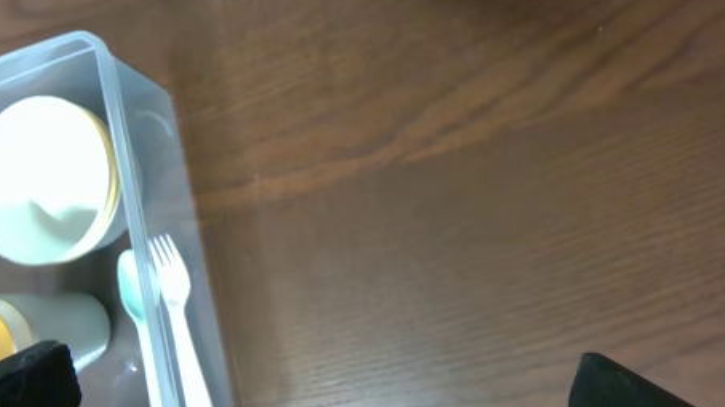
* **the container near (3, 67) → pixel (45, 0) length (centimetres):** 14.5
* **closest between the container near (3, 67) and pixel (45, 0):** container near (3, 67)
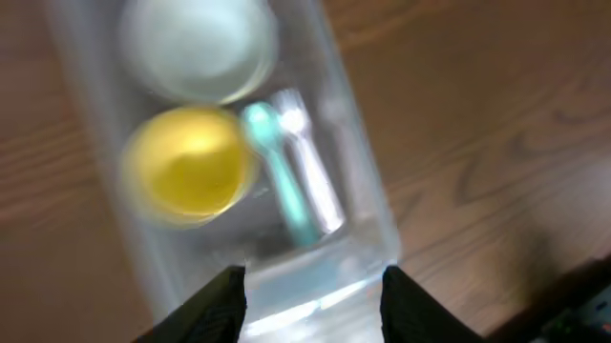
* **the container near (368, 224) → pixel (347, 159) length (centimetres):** 7.7
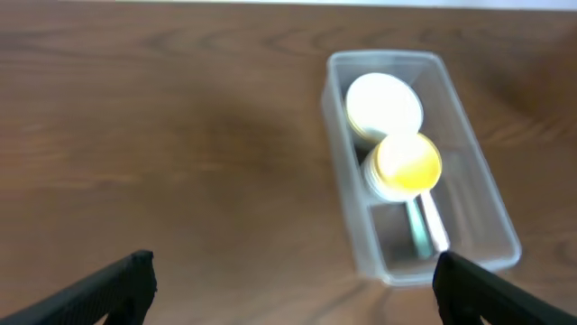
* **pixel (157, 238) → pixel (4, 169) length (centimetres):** 22.2
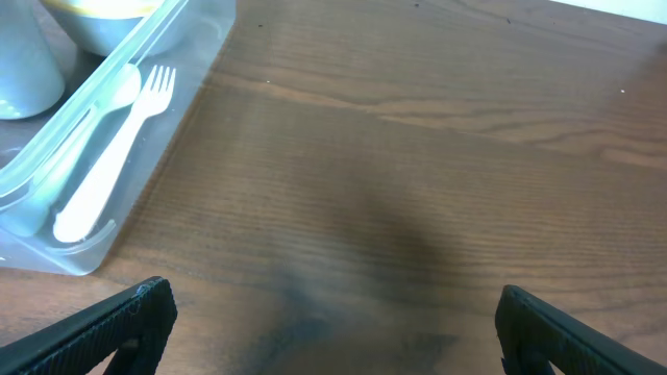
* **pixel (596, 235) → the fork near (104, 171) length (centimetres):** 36.8
